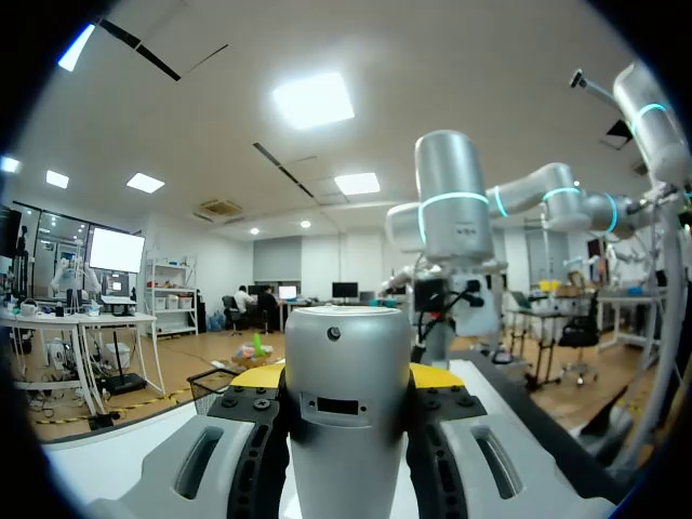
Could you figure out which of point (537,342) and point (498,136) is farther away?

point (537,342)

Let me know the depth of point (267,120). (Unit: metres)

1.86 m

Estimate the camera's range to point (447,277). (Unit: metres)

0.26 m

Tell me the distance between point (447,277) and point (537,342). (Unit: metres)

3.68 m

